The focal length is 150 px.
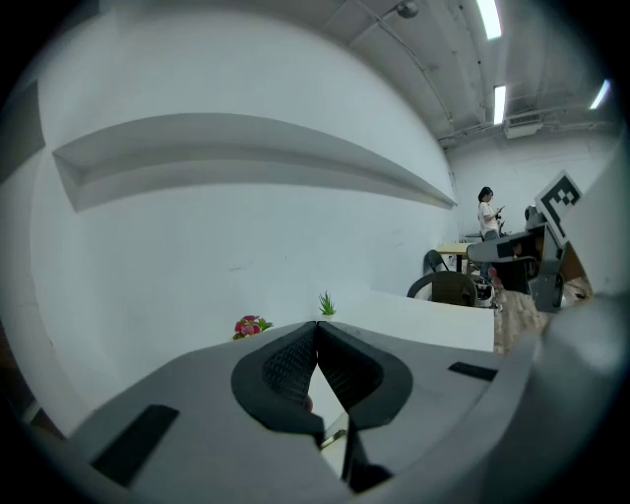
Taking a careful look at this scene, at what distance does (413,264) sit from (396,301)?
2.676 ft

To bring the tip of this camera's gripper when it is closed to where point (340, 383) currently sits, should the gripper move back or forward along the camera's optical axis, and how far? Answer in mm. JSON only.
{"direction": "back", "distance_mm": 33}

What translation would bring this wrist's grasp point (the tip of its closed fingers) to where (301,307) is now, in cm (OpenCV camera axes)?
(-6.6, 18.3, 48.4)

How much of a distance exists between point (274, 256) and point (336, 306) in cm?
39.0

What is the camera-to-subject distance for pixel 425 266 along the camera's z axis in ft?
4.744

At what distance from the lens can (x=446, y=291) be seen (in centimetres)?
101.3

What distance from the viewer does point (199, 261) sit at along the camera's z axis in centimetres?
39.8

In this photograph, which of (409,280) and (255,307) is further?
(409,280)

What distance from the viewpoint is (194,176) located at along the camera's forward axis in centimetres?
38.2

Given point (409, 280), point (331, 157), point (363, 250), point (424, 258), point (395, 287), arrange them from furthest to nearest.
point (424, 258)
point (409, 280)
point (395, 287)
point (363, 250)
point (331, 157)

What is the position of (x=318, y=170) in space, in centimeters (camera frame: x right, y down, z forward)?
(1.4, -38.2, 65.7)

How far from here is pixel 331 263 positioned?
0.683 meters

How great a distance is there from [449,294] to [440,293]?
0.078 meters

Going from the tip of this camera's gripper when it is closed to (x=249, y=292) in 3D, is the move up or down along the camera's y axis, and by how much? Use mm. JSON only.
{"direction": "down", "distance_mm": 93}

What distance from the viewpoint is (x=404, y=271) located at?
111.4 cm

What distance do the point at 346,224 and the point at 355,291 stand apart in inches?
14.32

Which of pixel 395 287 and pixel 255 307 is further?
pixel 395 287

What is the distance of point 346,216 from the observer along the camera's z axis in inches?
29.49

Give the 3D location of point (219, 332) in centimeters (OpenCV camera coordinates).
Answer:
(-32.8, 27.7, 41.7)

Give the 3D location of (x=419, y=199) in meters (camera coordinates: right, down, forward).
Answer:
(1.173, -0.582, 1.427)

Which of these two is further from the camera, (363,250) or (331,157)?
(363,250)

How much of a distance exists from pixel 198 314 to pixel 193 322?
0.109 ft

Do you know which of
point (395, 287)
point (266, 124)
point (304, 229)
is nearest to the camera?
point (266, 124)

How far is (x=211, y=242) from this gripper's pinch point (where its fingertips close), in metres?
0.468

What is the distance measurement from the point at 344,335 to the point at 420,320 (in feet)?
1.834

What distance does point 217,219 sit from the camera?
1.409 feet

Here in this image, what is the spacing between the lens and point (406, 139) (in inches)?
37.44
